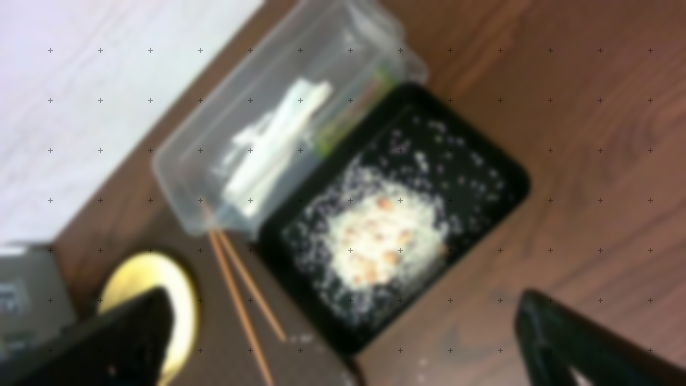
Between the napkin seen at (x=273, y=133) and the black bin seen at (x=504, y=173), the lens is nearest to the black bin.
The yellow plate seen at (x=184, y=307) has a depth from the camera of 0.485 metres.
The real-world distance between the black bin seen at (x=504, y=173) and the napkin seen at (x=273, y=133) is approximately 0.295 metres.
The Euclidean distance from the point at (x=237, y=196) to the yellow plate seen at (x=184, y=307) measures 0.210 metres.
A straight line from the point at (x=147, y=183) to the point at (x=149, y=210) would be 0.047 metres long.
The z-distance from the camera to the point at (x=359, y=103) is 0.396 metres.
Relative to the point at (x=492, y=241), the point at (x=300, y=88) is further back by 0.101 metres.
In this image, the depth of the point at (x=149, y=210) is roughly 0.555 metres.
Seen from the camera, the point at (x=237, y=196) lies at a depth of 0.389 metres.
